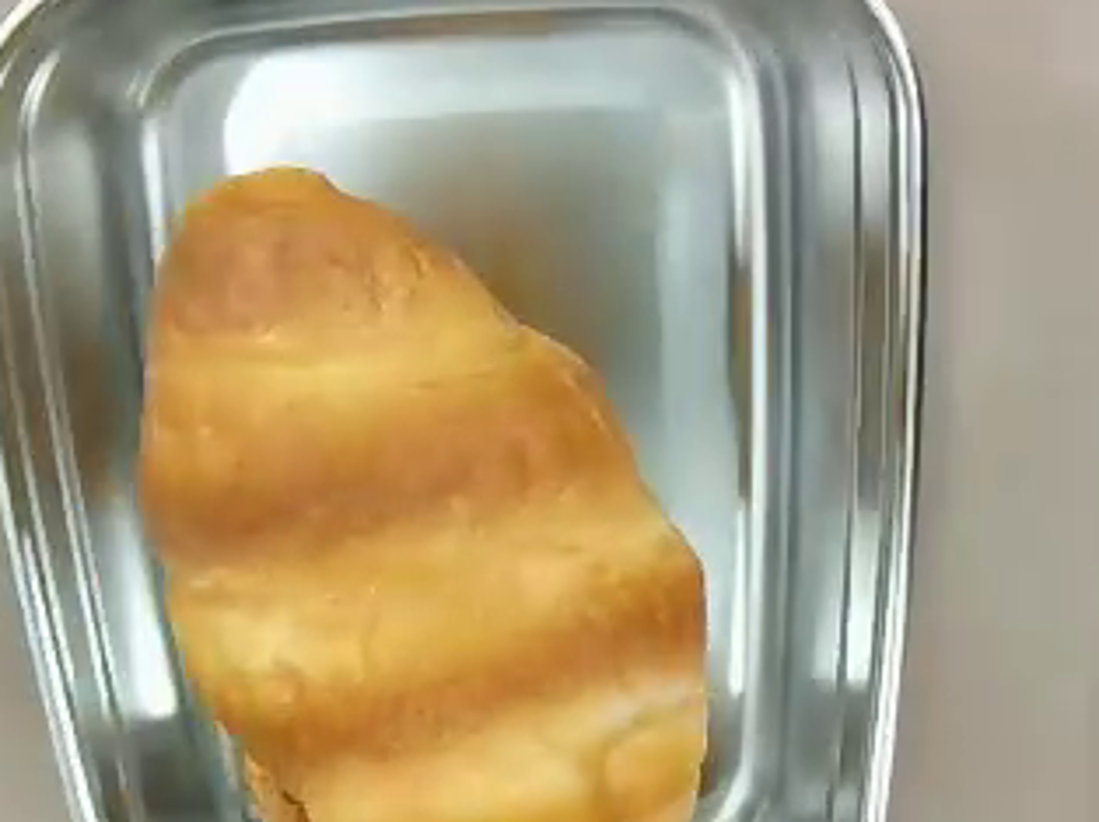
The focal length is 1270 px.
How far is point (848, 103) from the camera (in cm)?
16.4
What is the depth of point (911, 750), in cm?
24.9
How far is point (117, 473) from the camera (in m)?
0.201
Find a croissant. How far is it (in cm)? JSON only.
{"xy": [435, 592], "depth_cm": 10.9}
